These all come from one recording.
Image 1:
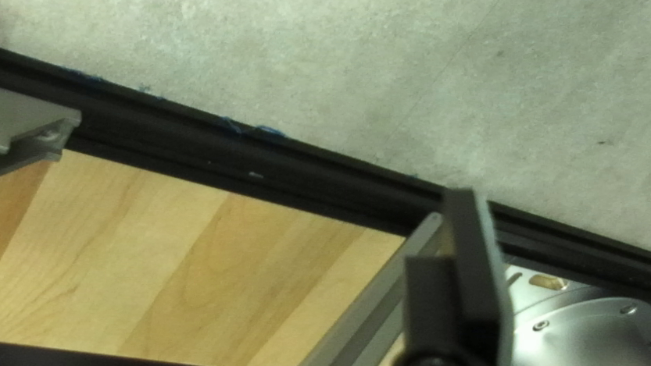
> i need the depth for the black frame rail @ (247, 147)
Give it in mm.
~316 mm
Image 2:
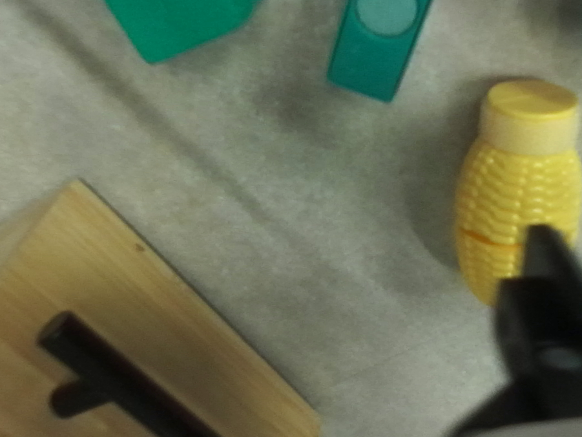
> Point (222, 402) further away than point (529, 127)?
yes
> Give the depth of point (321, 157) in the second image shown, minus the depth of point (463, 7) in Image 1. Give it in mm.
-66 mm
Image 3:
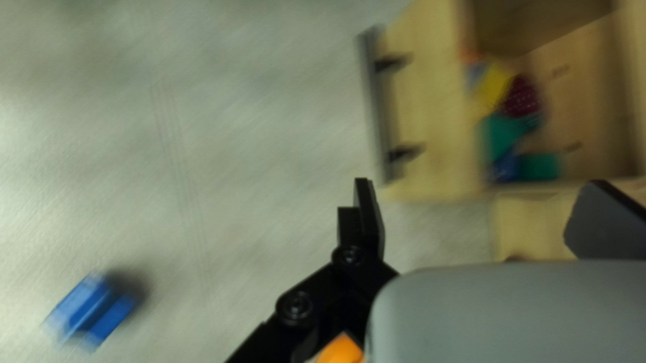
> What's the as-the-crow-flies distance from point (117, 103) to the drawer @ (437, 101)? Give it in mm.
~262 mm
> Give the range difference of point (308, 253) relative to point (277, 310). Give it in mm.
~249 mm
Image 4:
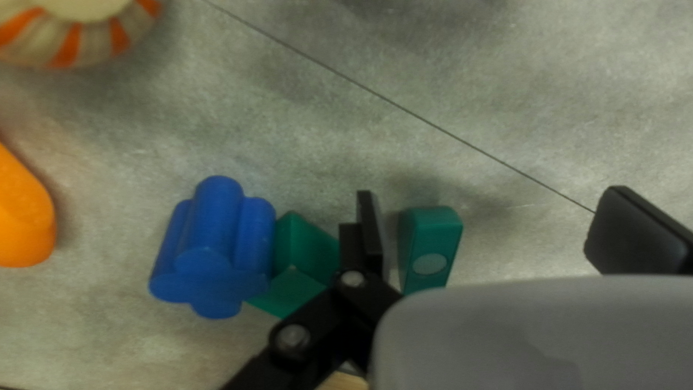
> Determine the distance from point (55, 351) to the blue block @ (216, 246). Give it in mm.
~203 mm
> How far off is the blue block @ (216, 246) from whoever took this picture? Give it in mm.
~140 mm
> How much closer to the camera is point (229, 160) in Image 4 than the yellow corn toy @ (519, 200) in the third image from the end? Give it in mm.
35 mm
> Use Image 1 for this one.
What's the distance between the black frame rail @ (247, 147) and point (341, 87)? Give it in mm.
~43 mm
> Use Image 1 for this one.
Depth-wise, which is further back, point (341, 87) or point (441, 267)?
point (341, 87)
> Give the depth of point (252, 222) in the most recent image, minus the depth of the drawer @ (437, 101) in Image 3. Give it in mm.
-88 mm
